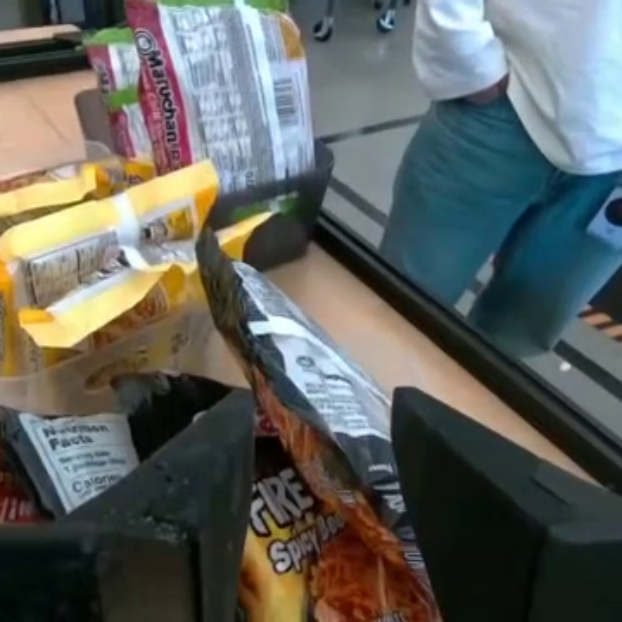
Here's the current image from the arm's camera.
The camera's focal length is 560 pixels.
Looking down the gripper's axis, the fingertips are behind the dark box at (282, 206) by 29.2 centimeters.
